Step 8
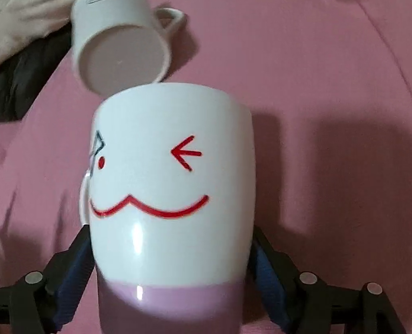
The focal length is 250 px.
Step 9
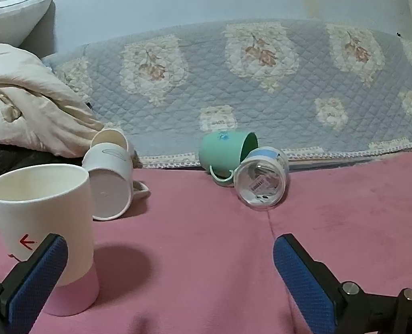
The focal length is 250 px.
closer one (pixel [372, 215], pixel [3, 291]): Pixel [3, 291].
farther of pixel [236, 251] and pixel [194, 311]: Pixel [236, 251].
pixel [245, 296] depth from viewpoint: 19.7 cm.
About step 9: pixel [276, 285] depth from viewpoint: 21.1 cm.
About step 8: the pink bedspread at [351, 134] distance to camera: 13.0 cm.
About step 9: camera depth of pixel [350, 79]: 55.2 cm.
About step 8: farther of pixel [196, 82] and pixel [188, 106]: Pixel [196, 82].
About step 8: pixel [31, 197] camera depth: 20.7 cm.
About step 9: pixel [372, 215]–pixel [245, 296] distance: 19.9 cm.
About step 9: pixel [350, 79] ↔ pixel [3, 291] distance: 73.2 cm.
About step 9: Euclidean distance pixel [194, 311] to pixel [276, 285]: 8.5 cm.
